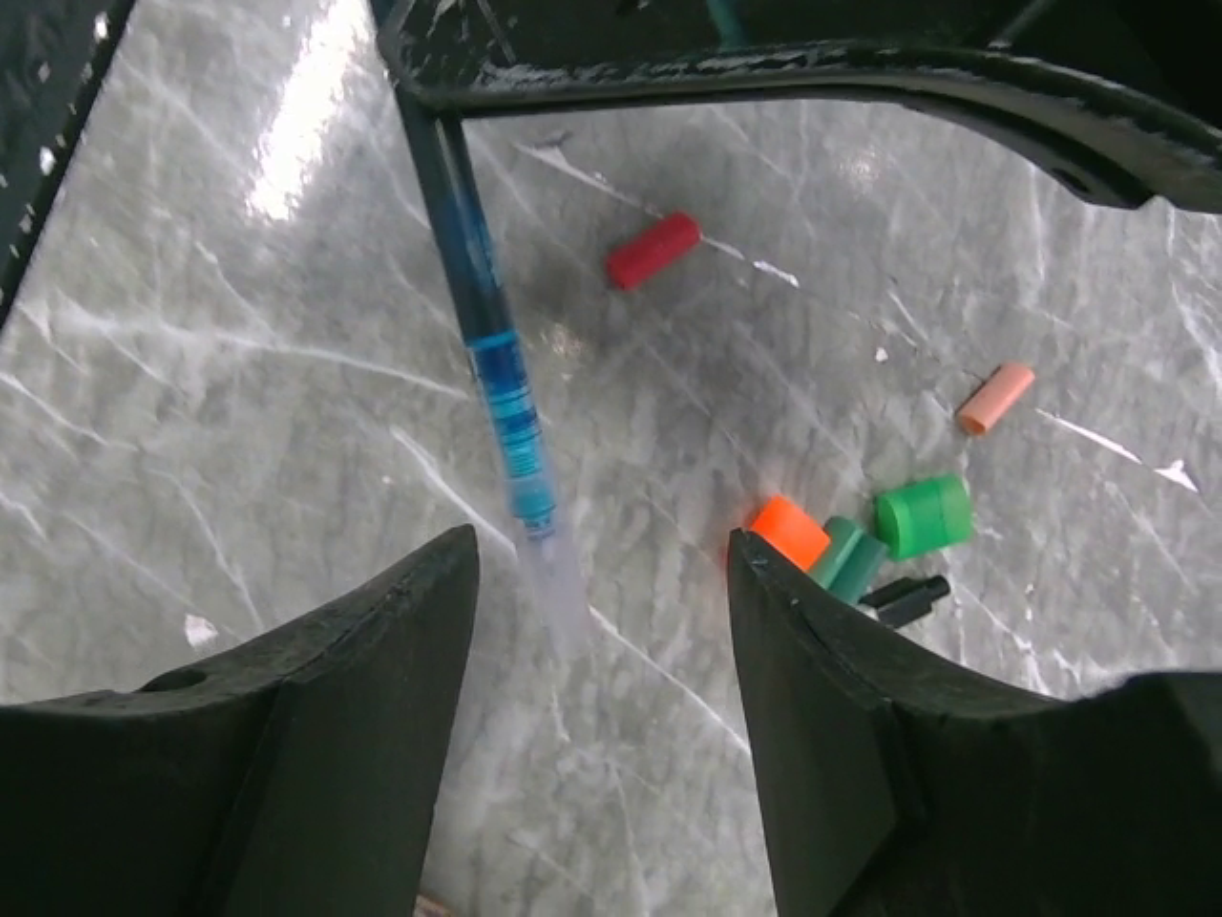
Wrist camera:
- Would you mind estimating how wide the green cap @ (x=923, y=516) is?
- Looks like 3.5cm.
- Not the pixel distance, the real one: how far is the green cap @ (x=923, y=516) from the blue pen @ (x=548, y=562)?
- Approximately 13.6cm.
